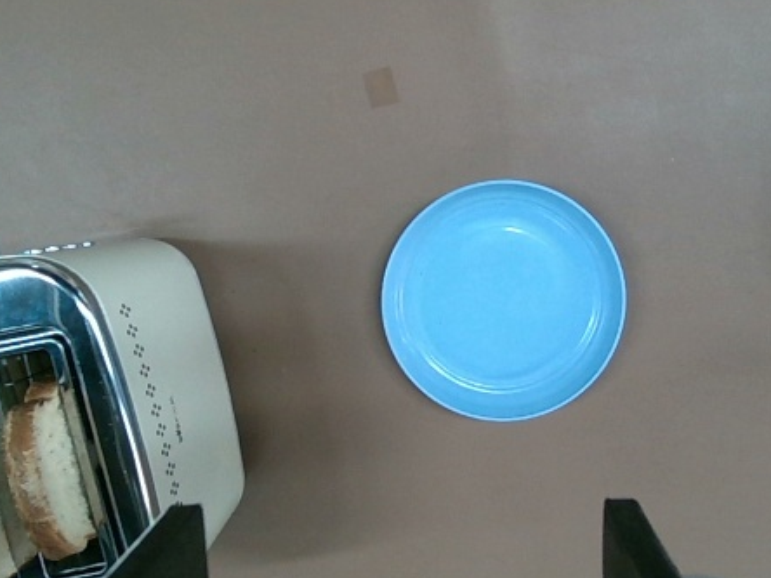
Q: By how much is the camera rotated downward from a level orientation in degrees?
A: 81
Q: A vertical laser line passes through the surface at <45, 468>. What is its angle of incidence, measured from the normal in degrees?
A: 80
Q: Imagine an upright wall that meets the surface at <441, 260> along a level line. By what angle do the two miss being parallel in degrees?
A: 84
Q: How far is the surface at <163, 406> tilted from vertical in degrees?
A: 2
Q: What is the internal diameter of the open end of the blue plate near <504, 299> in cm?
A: 18
